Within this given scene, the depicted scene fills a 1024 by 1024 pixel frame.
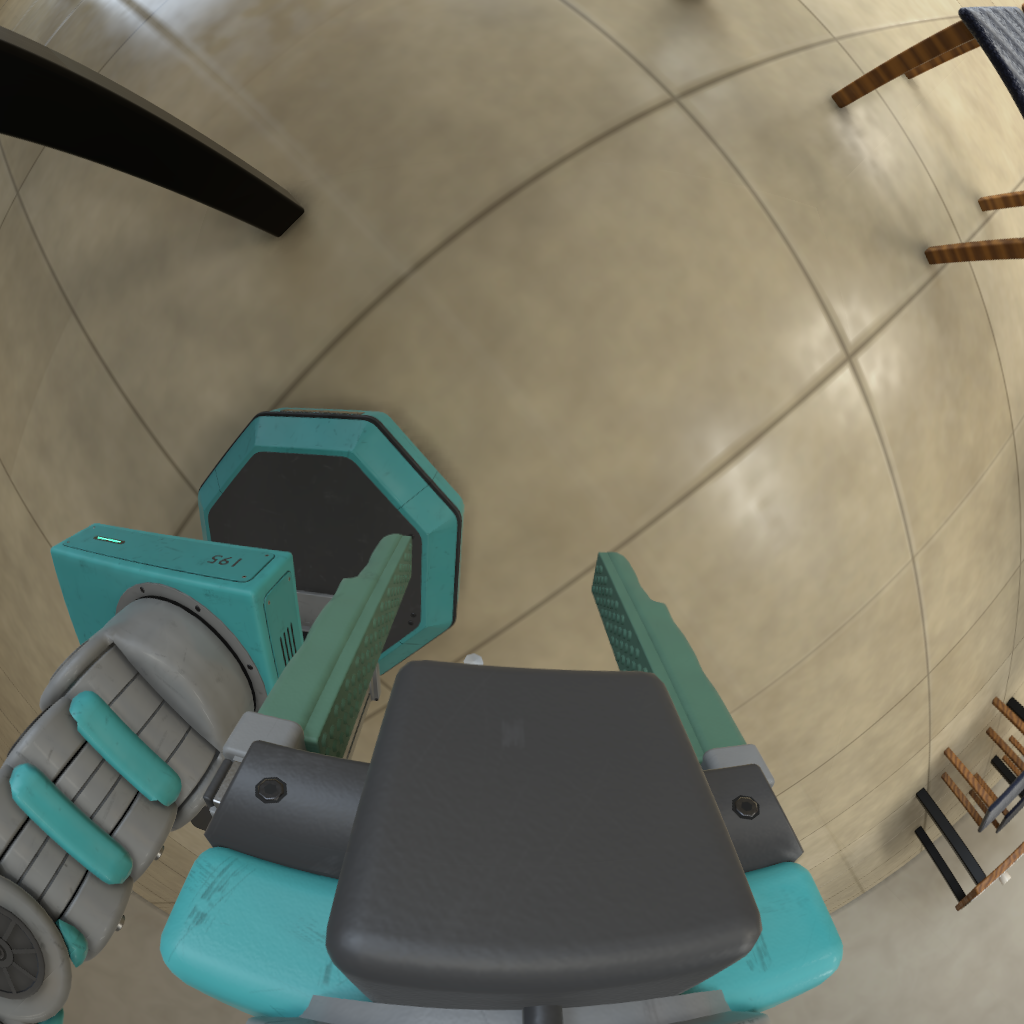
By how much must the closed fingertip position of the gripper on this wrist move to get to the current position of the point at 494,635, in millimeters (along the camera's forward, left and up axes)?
(703, 32, -225)

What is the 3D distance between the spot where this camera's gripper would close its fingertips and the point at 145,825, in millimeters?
299

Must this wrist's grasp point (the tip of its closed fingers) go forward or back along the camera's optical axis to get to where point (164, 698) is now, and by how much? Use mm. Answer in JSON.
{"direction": "forward", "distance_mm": 80}

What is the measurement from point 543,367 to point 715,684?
0.807 m

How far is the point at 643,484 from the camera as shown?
2.540 feet

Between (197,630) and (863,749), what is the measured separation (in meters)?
1.875

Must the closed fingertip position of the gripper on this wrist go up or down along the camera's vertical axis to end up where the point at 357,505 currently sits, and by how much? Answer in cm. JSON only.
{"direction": "up", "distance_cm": 2.9}

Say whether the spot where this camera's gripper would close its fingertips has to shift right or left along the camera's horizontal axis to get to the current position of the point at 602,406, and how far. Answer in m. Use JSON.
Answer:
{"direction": "right", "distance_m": 0.154}

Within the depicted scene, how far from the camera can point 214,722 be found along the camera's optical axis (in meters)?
0.264

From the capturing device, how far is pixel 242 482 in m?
0.593

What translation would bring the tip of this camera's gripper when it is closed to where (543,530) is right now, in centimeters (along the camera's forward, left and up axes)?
(63.1, -5.9, -1.3)

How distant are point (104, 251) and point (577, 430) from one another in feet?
3.609

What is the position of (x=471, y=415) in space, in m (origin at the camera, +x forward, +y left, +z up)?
(0.730, 0.067, 0.159)

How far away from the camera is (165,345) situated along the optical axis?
66.0cm

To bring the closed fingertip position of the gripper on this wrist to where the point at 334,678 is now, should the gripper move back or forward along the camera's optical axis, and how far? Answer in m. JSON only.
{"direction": "back", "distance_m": 0.082}

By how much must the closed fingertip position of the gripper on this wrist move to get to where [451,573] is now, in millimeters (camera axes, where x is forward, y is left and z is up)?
(514, 90, -75)

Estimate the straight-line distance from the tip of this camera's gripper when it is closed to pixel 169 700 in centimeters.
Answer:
29.3

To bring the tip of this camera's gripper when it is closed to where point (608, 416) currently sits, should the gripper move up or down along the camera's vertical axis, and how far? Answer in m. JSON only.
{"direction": "up", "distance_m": 0.180}

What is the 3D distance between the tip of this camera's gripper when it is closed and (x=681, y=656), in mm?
80

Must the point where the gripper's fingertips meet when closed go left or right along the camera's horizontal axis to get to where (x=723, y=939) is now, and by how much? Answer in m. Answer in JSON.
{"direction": "right", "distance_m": 0.018}
